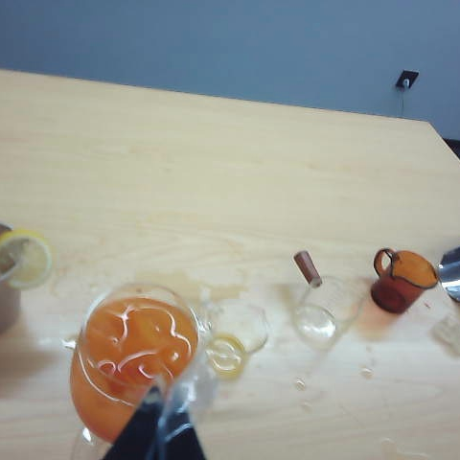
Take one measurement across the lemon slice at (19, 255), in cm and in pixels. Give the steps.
Actual span ≈ 5.1 cm
Endpoints: (15, 229), (25, 288)
Span in pixels = sqrt((25 - 15)^2 + (288 - 229)^2) = 60 px
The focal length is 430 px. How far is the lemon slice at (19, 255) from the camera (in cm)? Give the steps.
Distance from the camera = focal length * actual span / span in pixels = 430 * 5.1 / 60 = 36.5 cm
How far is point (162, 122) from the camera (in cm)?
73.8
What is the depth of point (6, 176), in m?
0.572
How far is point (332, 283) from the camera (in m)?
0.567
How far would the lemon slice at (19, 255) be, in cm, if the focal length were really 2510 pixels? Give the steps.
Distance from the camera = focal length * actual span / span in pixels = 2510 * 5.1 / 60 = 213.3 cm
